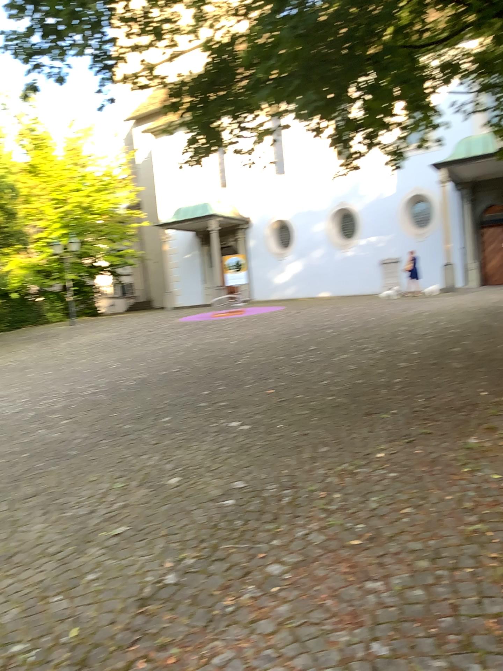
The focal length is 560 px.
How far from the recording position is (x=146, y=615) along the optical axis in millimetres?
2303

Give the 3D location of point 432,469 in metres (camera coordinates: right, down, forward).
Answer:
(1.14, 0.88, 3.47)

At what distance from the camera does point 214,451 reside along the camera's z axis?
4.48 m

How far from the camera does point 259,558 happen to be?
2652mm

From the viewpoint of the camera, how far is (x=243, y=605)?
7.51ft

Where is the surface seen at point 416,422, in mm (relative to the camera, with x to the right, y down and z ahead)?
(1375, 776, 4605)

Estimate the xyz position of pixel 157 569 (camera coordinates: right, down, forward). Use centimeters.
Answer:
(-45, 116, 268)

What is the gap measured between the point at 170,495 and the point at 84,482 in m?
0.87

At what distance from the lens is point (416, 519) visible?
9.27ft

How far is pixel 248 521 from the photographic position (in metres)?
3.07

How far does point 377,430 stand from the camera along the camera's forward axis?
4.53m

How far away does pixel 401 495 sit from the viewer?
10.3 feet

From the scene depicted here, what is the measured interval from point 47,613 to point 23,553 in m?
0.76

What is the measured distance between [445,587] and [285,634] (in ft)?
2.19

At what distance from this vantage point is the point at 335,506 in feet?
10.2

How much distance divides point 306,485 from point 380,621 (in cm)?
143
